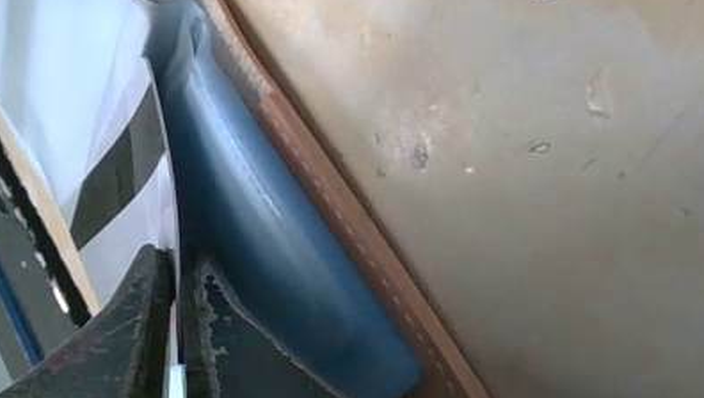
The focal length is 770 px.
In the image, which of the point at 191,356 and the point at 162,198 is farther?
the point at 162,198

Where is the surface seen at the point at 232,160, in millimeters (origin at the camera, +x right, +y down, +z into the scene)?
(-20, -6, 125)

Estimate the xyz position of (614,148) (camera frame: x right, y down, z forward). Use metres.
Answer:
(0.026, -0.005, 0.083)

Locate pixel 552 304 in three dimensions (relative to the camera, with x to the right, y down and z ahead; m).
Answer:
(0.022, 0.012, 0.096)

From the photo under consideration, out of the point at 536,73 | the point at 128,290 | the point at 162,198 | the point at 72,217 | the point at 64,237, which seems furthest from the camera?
the point at 64,237

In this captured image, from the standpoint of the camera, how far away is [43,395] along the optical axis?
7.4 cm

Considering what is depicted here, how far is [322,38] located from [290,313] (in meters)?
0.04

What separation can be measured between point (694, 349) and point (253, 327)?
48mm

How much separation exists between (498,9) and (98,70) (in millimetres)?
91

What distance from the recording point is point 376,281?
0.379ft

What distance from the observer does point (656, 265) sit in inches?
3.31

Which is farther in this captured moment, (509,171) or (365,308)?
(365,308)

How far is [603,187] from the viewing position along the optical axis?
0.09m

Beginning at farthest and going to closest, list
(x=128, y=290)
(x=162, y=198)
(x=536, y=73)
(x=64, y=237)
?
(x=64, y=237) > (x=162, y=198) > (x=128, y=290) > (x=536, y=73)

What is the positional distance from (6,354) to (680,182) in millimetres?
336

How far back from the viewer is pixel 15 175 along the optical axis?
0.913 feet

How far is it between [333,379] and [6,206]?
21.8 cm

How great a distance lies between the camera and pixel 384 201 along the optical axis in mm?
113

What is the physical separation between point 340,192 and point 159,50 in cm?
4.4

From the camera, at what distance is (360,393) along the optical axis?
0.12 m

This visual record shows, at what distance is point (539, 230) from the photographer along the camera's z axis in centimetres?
9.4

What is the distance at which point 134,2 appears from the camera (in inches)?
5.11

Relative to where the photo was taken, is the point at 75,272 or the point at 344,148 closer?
the point at 344,148
